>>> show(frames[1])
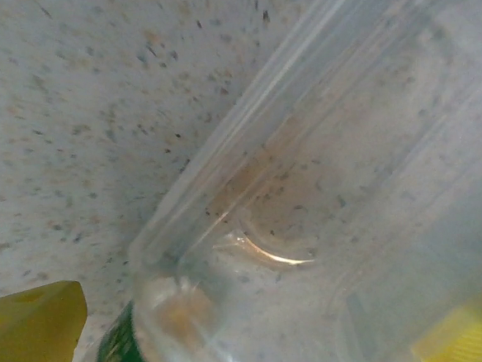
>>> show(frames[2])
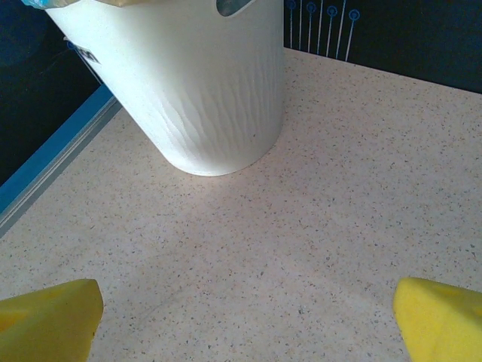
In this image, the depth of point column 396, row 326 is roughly 32.4 centimetres.
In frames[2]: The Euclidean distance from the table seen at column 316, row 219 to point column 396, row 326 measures 15.2 centimetres.
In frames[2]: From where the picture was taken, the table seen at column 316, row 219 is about 39.9 centimetres away.
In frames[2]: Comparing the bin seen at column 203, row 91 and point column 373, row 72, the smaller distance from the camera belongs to the bin seen at column 203, row 91.
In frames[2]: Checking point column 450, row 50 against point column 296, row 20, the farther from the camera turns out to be point column 296, row 20.
